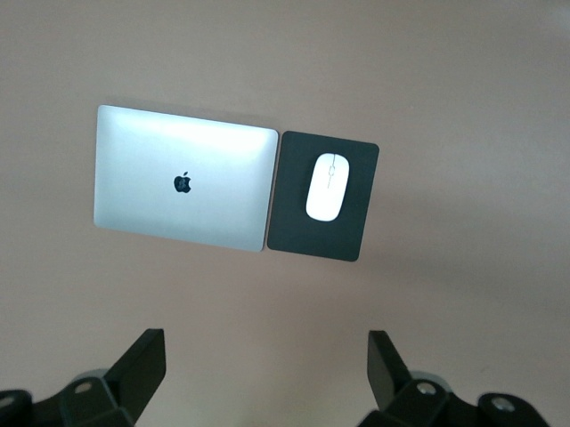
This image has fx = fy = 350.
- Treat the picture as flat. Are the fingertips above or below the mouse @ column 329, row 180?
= below
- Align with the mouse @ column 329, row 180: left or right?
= right
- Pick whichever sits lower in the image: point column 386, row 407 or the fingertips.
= point column 386, row 407
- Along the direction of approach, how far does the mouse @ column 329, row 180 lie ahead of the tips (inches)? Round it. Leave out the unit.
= 17
